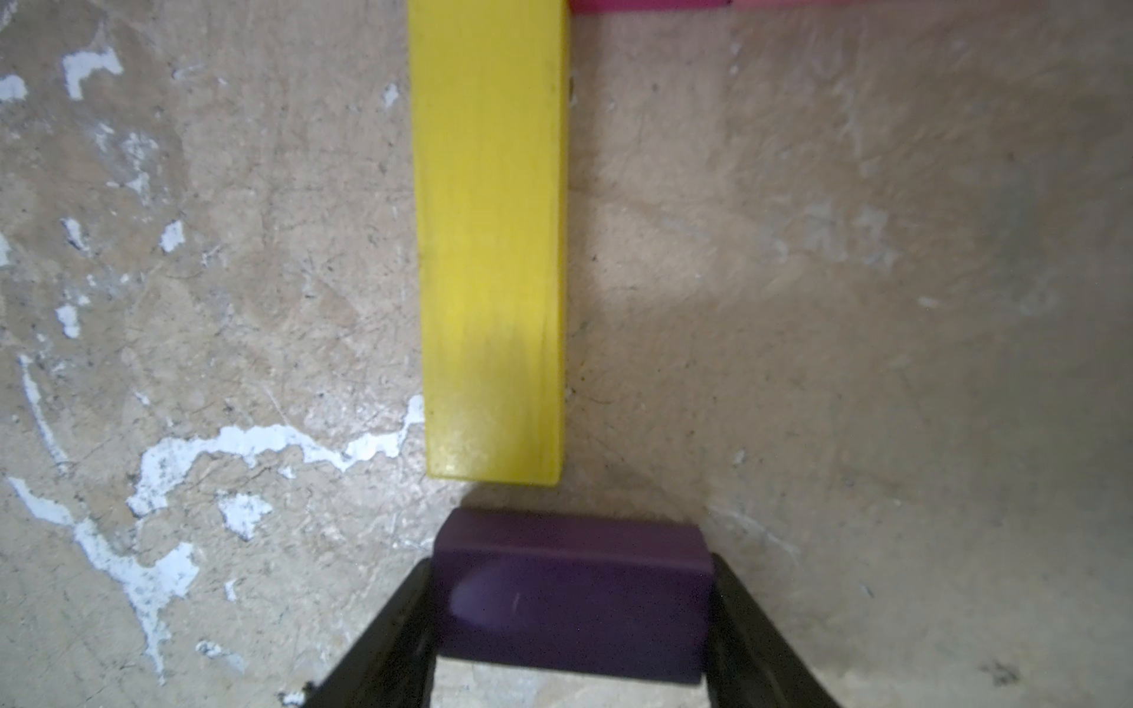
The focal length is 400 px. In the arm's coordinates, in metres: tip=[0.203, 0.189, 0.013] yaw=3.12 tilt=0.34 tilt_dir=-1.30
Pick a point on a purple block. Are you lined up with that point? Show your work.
Purple block: at (573, 589)
Spot straight below the gripper: (565, 580)
Offset right in the picture: about 0.002 m
Offset up in the picture: about 0.006 m (as if seen from straight overhead; perspective puts the point's pixel below the landing spot)
Picture right, in the arm's axes = (cos(yaw), sin(yaw)) = (cos(3.12), sin(3.12)) = (-1.000, 0.022)
Picture up, in the arm's axes = (-sin(yaw), cos(yaw)) = (-0.022, -1.000)
Move = offset right * picture right + offset up * picture up = 0.002 * (-1.000, 0.022) + 0.006 * (-0.022, -1.000) = (-0.002, -0.006) m
New position = tip + move = (0.203, 0.189) + (-0.002, -0.006) = (0.201, 0.183) m
Length of the move = sqrt((-0.002)^2 + (-0.006)^2) = 0.006 m
Lined up (within 0.02 m)? 0.006 < 0.02, so yes
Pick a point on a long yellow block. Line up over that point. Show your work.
Long yellow block: at (490, 245)
Spot straight below the gripper: (565, 580)
Offset right in the picture: about -0.015 m
Offset up in the picture: about 0.072 m
Picture right, in the arm's axes = (cos(yaw), sin(yaw)) = (cos(3.12), sin(3.12)) = (-1.000, 0.022)
Picture up, in the arm's axes = (-sin(yaw), cos(yaw)) = (-0.022, -1.000)
Move = offset right * picture right + offset up * picture up = -0.015 * (-1.000, 0.022) + 0.072 * (-0.022, -1.000) = (0.013, -0.072) m
New position = tip + move = (0.203, 0.189) + (0.013, -0.072) = (0.216, 0.117) m
Length of the move = sqrt(0.013^2 + (-0.072)^2) = 0.073 m
Lined up before moving (within 0.02 m)? 0.073 >= 0.02, so no
